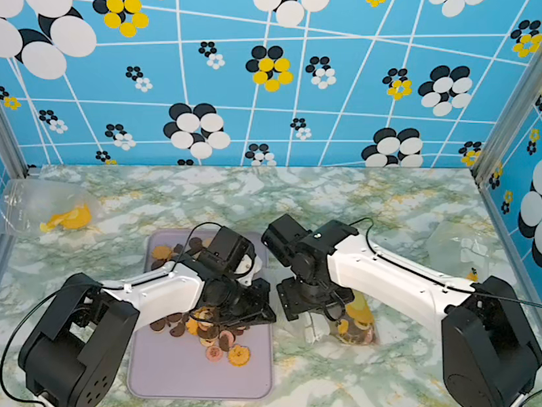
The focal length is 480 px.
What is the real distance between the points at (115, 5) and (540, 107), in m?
0.923
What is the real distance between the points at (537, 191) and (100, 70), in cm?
99.7
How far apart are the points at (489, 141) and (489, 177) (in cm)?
10.7
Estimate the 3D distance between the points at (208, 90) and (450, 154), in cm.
63.7
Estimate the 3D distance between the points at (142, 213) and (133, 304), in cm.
61.5
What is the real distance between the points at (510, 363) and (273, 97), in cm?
75.3
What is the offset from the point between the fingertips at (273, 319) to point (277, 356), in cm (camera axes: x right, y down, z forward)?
0.8, 7.1, 0.3
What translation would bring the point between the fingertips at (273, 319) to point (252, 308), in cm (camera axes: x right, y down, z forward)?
-4.6, -3.8, -8.6
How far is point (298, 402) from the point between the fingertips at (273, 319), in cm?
15.1
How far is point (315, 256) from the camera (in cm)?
66.4
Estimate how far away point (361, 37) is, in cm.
99.5
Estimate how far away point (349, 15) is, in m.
0.960
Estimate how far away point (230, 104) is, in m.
1.130
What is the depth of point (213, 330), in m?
0.935
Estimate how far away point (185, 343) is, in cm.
93.3
